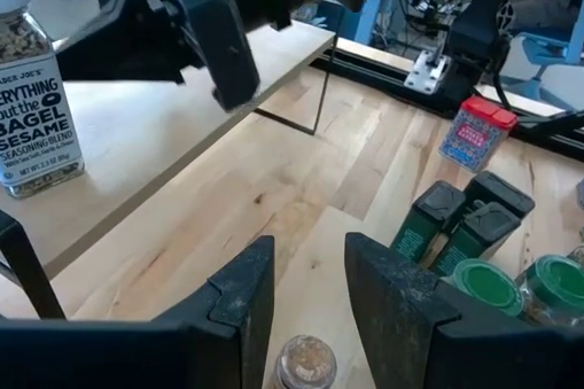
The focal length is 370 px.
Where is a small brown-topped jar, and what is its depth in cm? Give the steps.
Pixel: (303, 360)
Edges: (275, 362), (336, 362)
Span in the image = 336 - 275 = 61 px
Actual span: about 4.1 cm
Distance from the camera = focal length * actual span / span in the image = 370 * 4.1 / 61 = 24.9 cm
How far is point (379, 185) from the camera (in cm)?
47.6
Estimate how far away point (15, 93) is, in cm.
17.0
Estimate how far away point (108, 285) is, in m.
0.330
